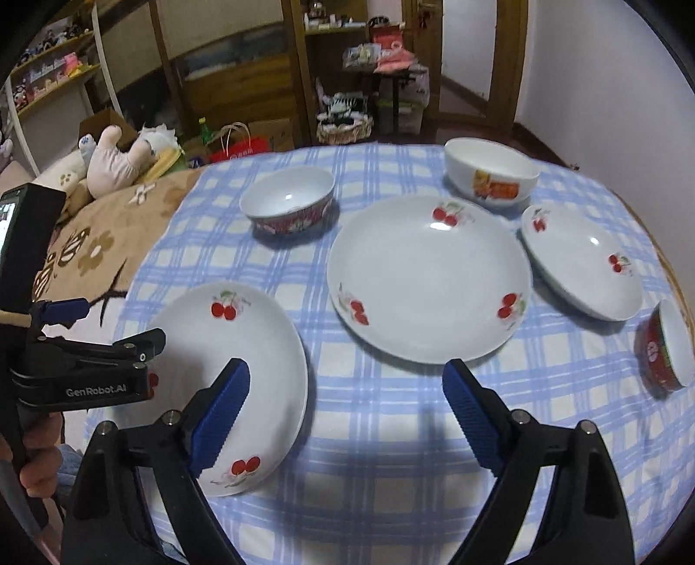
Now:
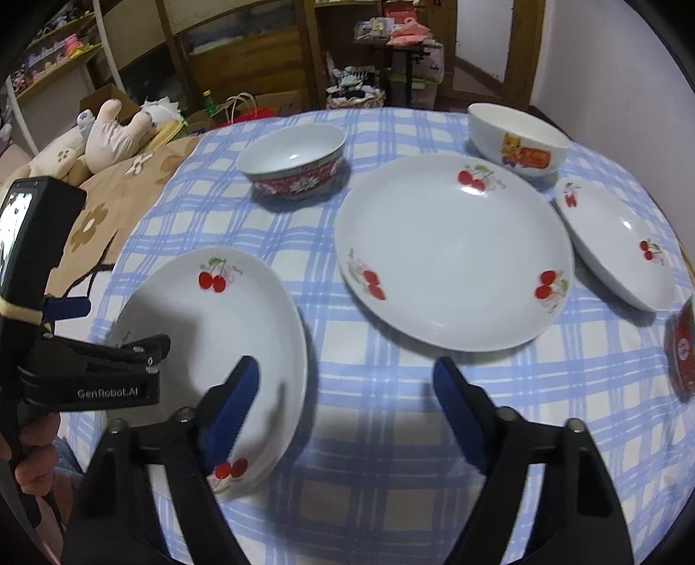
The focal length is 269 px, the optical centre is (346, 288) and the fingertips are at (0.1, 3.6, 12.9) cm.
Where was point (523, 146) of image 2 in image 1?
[492, 181]
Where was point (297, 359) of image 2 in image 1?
[299, 375]
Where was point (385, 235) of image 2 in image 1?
[369, 269]
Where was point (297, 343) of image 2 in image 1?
[299, 362]
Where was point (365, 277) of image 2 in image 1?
[352, 306]
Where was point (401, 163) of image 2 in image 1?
[383, 204]
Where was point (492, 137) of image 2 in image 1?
[464, 173]
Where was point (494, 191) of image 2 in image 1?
[464, 225]
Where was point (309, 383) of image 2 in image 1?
[309, 394]
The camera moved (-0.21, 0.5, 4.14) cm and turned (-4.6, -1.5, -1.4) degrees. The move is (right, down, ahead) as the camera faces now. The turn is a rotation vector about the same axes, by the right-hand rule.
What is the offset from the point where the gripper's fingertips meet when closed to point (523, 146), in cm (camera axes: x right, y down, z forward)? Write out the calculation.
Same point in image 1: (492, 181)
Lens distortion: too large to triangulate
Depth by eye ~ 19.6 cm
Right of the camera ~ 17.6 cm
Down from the camera ~ -14.2 cm
From the fingertips = (right, down, depth) - fingertips = (17.6, -14.2, 19.6) - (0.1, 3.6, 12.9) = (17.5, -17.8, 6.7) cm
Would the fingertips close on that exact spot? no
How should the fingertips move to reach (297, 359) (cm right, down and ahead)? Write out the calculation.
Same point in image 1: (299, 375)
Lens distortion: too large to triangulate
Depth by eye ~ 14.7 cm
Right of the camera ~ -2.8 cm
Down from the camera ~ 4.0 cm
From the fingertips = (right, down, depth) - fingertips = (-2.8, 4.0, 14.7) - (0.1, 3.6, 12.9) = (-2.9, 0.4, 1.8) cm
Would the fingertips close on that exact spot? no
